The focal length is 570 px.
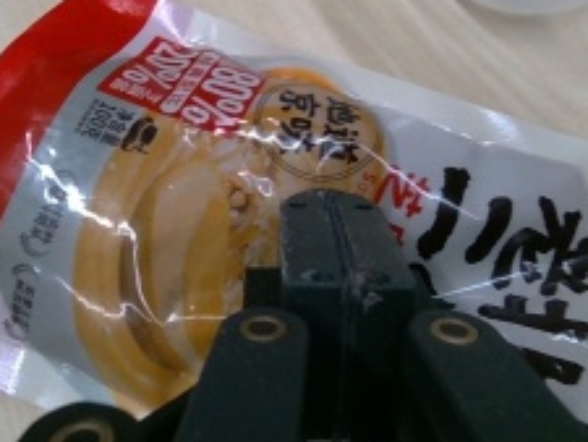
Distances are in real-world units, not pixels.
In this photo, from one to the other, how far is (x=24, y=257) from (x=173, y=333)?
0.036 meters

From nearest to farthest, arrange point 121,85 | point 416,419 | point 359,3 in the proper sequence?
point 416,419 < point 121,85 < point 359,3

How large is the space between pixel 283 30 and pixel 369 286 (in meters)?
0.088

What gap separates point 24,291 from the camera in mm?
99

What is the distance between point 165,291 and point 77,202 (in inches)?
1.31

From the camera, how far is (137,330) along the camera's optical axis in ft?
0.301

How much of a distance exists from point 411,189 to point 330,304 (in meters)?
0.031

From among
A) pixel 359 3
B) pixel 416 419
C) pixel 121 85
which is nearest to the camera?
pixel 416 419

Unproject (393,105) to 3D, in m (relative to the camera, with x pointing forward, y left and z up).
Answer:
(0.118, -0.021, 0.024)

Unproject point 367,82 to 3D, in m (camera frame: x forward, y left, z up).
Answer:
(0.131, -0.017, 0.032)

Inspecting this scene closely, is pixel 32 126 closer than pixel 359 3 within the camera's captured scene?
Yes

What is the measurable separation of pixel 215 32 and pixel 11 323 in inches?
3.16

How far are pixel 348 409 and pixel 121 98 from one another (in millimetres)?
78

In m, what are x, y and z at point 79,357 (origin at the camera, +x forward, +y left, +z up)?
(0.093, 0.035, -0.022)

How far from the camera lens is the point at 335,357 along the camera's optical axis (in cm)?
7.4

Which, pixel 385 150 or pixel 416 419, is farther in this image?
pixel 385 150

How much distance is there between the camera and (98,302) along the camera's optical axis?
92 millimetres

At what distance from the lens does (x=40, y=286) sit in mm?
96

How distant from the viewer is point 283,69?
0.123 meters

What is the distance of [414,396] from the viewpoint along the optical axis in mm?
69

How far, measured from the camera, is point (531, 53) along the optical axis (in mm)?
133

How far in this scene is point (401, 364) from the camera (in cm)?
7.2

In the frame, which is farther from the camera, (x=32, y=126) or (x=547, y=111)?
(x=547, y=111)
